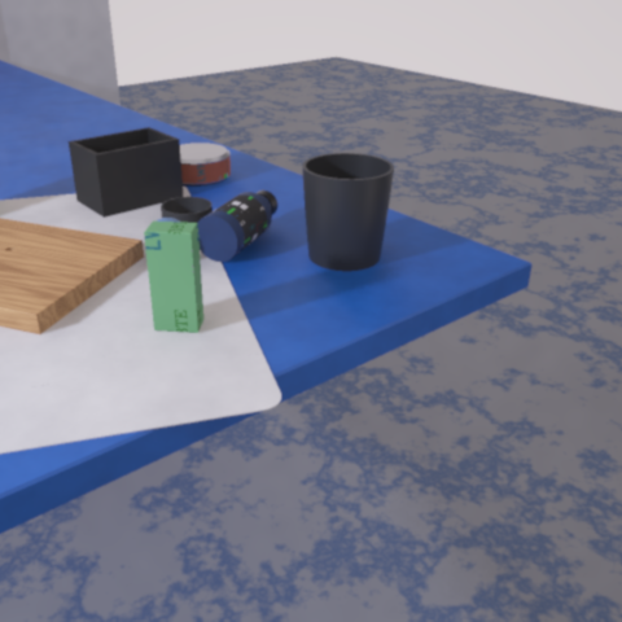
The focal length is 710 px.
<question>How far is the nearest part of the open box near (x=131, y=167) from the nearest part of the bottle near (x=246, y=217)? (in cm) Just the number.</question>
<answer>11.9</answer>
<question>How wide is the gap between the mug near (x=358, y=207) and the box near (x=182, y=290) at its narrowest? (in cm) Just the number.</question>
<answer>14.2</answer>
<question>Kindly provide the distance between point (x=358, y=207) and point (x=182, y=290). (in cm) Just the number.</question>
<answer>18.9</answer>
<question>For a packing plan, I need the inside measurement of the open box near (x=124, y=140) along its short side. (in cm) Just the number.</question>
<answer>6.2</answer>
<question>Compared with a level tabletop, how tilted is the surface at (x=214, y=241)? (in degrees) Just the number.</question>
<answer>90</answer>
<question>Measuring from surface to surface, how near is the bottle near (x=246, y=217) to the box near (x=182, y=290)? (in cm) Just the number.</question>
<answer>11.1</answer>
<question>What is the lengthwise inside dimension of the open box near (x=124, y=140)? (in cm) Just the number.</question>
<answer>9.6</answer>
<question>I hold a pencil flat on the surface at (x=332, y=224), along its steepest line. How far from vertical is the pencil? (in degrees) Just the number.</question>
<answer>5</answer>
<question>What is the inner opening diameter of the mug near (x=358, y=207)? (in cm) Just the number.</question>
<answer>8.0</answer>
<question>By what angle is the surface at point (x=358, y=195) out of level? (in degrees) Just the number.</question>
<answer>86</answer>
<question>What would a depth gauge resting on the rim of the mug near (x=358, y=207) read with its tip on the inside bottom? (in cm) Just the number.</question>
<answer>8.7</answer>
